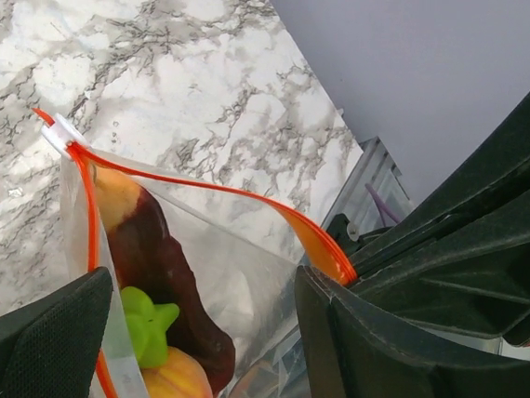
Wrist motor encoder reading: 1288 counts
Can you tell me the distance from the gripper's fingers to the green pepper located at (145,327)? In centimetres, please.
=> 11.5
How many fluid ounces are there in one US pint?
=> 16 US fluid ounces
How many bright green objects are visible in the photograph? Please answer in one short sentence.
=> There is one bright green object.
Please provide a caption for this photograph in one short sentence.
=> A robotic gripper is positioned at an open zip bag holding colourful items beside a marbled surface.
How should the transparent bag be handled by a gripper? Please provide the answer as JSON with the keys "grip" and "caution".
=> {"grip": "Pinch the rim of the bag gently and keep the opening facing upwards.", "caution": "Avoid pulling sharply, as the thin plastic may tear or the contents may spill."}
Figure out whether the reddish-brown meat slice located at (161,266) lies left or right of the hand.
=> left
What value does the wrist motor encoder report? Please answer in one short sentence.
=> The wrist motor encoder reports 1288 counts.
